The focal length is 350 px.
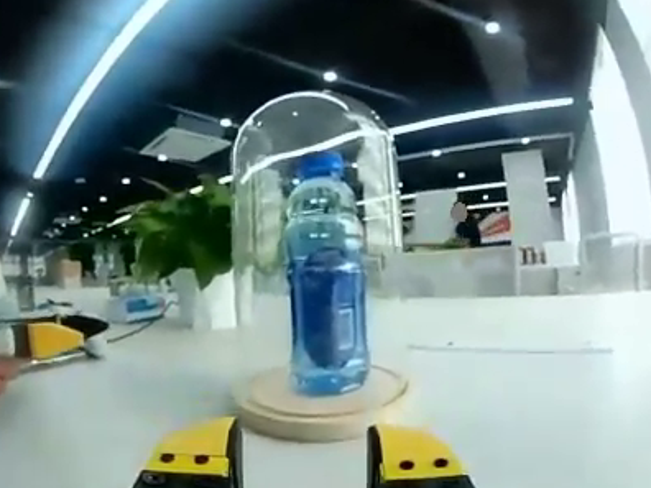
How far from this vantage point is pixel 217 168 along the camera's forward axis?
469.3 centimetres

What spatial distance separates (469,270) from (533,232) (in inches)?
169.05

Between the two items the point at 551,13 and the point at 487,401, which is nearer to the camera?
the point at 487,401

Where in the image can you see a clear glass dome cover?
(316, 132)

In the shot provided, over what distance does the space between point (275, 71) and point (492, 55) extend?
2127mm

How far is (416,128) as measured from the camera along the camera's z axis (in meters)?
4.13

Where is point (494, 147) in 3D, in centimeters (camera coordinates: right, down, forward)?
(257.8, -148.8, 473.4)

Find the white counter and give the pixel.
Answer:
[620, 411]

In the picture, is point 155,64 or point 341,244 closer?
point 341,244

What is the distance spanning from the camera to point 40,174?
3.72 meters

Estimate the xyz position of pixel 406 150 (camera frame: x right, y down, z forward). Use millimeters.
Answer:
(1178, -1350, 4803)

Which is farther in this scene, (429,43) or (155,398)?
(429,43)

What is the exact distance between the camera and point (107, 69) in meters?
2.18

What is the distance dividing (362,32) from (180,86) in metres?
1.84

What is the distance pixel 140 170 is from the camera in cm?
447.8

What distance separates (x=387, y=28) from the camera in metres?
2.53

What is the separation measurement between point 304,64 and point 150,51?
1.44 metres

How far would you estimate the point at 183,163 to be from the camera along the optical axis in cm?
453.0

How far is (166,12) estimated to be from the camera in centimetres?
206.4
